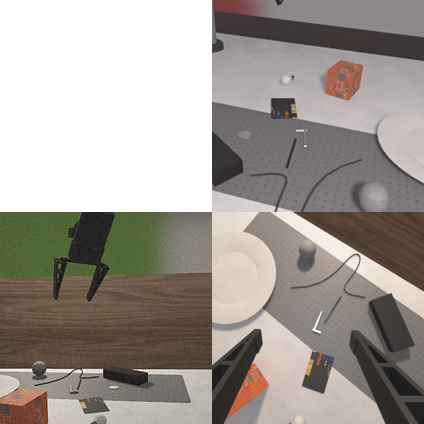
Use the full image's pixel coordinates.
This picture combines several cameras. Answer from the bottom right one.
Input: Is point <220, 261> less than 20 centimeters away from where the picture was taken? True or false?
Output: false
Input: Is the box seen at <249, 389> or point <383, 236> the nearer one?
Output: box seen at <249, 389>
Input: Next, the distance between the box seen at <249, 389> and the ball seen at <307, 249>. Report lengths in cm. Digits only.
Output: 32.6
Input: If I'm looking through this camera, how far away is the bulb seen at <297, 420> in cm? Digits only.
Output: 32.5
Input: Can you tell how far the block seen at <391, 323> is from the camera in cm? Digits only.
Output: 34.4
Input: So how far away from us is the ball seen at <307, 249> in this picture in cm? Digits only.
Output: 35.3
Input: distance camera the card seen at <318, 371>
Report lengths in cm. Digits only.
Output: 35.8
